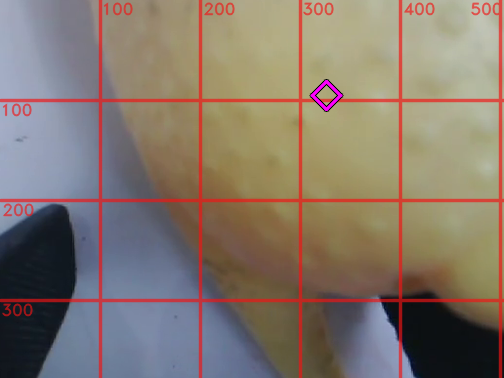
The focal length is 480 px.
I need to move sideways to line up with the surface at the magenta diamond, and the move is 1.2 cm to the right.
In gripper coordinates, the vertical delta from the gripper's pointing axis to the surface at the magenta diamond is 5.5 cm up.
